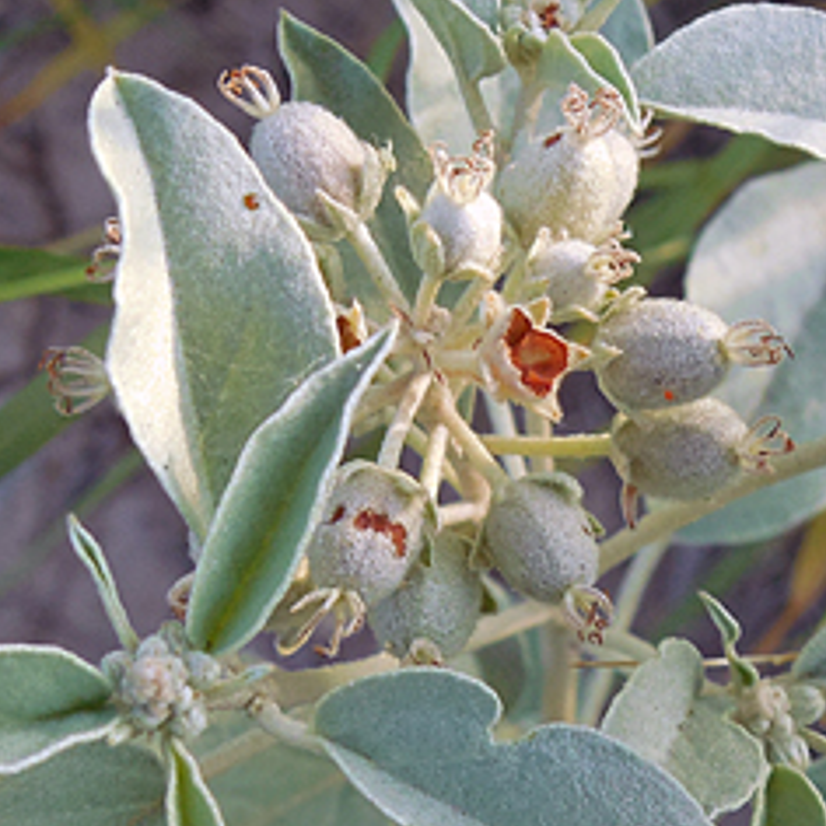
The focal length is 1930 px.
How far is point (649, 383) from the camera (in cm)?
12.0
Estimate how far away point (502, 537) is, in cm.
12.0
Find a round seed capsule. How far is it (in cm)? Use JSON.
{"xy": [369, 533], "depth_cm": 11.1}
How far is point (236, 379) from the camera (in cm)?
11.3
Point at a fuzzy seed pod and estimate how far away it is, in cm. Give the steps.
Pixel: (302, 148)
Opposite edges: (225, 75), (369, 208)
Size in the image = √((369 - 225)² + (208 - 75)²) = 196 px
Physical size ≈ 1.2 cm
Distance = focal length · physical size / size in the image = 1930 · 1.2 / 196 = 11.8 cm
